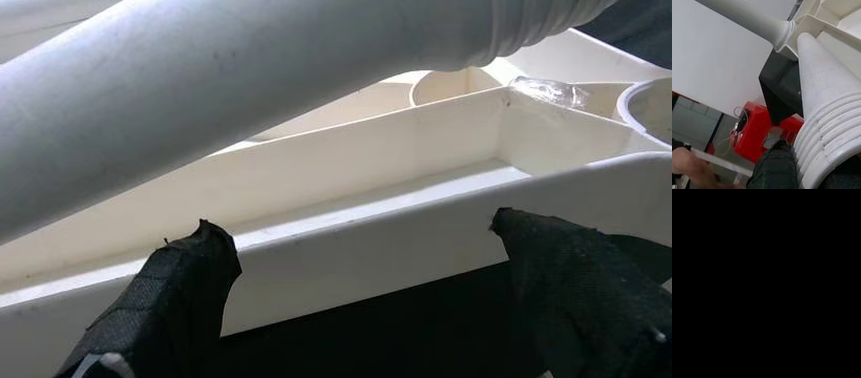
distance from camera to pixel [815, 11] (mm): 416
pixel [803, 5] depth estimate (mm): 451
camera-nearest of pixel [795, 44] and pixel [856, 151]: pixel [856, 151]
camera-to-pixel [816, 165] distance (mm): 67
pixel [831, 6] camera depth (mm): 372
